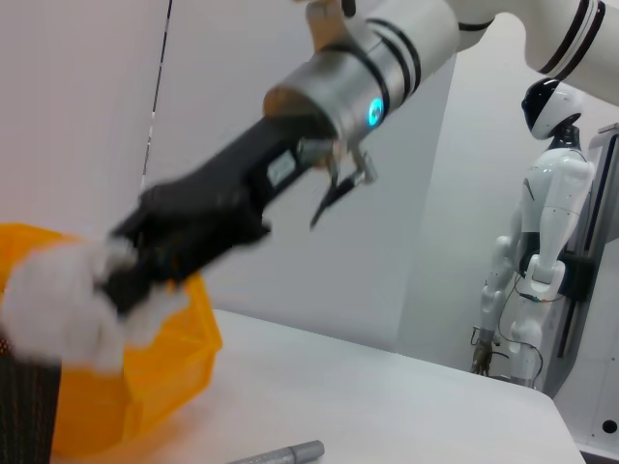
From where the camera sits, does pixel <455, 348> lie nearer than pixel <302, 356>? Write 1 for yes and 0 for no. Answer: 0
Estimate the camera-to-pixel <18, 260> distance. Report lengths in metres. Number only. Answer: 0.53
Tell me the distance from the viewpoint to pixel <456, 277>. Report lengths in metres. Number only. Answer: 2.46
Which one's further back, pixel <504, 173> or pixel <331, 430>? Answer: pixel <504, 173>
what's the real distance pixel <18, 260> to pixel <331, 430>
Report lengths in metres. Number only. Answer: 0.31
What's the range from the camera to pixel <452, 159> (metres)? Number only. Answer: 2.41
